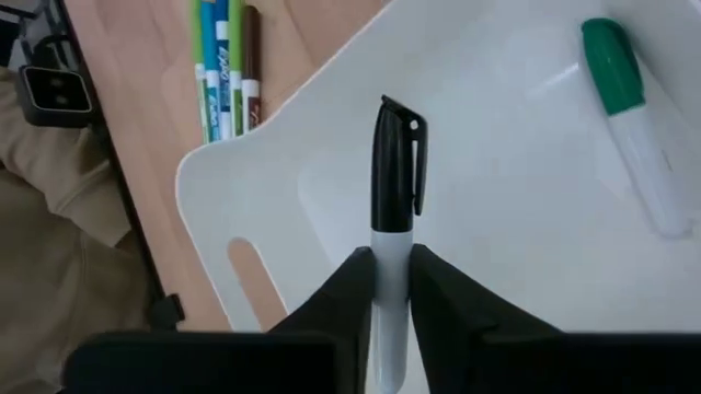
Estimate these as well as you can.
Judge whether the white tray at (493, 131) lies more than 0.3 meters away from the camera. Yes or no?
No

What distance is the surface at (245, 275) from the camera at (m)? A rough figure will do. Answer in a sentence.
The distance between the camera and the surface at (245, 275) comes out to 0.28 meters.

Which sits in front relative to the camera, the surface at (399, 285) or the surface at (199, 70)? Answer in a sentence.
Looking at the surface at (399, 285) and the surface at (199, 70), what sits nearer the lens is the surface at (399, 285).

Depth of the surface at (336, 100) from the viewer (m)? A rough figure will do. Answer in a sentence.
The camera sees the surface at (336, 100) at a depth of 0.22 meters.

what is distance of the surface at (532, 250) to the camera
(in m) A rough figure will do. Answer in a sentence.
The surface at (532, 250) appears at a camera distance of 0.16 meters.

